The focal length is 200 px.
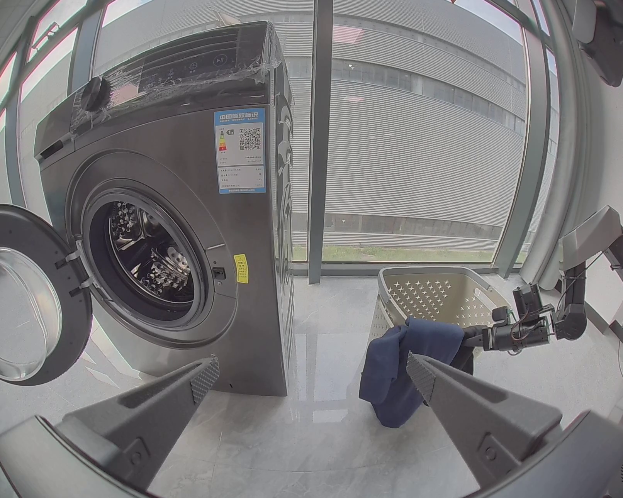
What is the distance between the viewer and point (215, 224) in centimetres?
28.2

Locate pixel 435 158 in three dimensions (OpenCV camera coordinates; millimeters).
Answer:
(704, -523, 985)

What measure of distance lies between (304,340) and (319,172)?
714 mm

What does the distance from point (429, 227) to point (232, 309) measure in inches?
48.81

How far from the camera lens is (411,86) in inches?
32.04

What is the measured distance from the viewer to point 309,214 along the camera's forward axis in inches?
37.89

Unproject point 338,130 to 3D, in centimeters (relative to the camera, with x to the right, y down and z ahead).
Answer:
(13.4, -59.8, 92.2)

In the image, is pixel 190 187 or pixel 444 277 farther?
pixel 444 277

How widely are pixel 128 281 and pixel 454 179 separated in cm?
157.5

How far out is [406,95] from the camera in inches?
33.01

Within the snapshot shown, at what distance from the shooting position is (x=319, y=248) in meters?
1.02

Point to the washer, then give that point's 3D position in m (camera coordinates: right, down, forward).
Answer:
[248, 294], at (-0.111, 0.079, 0.336)

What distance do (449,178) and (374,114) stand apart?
1.936 feet

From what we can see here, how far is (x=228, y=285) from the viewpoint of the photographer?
334 millimetres

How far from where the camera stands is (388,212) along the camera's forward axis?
1.12 metres

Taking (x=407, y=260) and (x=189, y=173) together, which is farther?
(x=407, y=260)

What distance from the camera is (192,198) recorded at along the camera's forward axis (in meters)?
0.27

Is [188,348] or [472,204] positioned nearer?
[188,348]
